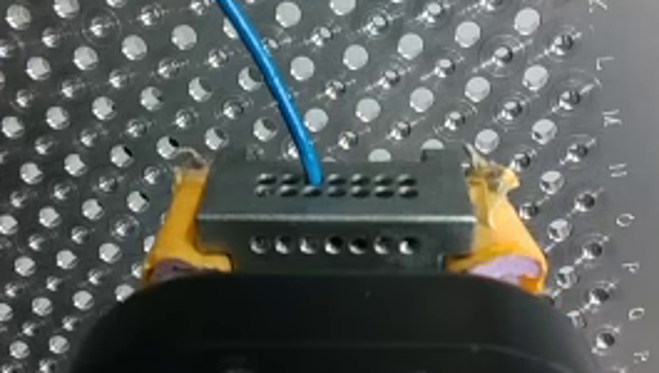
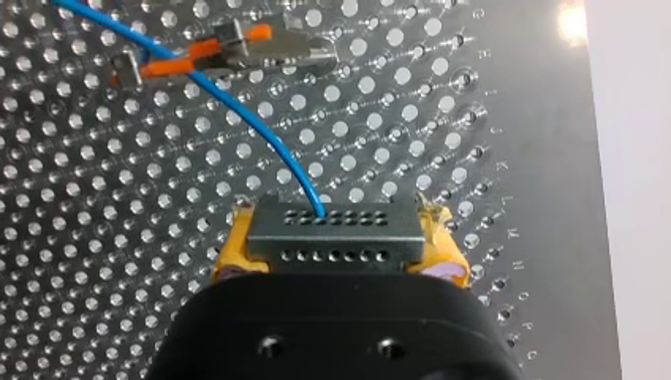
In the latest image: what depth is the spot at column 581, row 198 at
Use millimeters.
about 261 mm
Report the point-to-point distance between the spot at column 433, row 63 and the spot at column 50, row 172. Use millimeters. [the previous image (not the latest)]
about 159 mm
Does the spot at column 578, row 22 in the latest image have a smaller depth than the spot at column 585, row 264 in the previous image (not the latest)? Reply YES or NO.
YES
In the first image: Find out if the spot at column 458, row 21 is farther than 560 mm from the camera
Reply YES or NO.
NO
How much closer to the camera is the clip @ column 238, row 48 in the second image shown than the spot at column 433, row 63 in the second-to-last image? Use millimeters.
157 mm
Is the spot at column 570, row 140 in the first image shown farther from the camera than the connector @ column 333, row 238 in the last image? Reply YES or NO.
YES
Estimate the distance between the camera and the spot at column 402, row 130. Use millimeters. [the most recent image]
about 266 mm
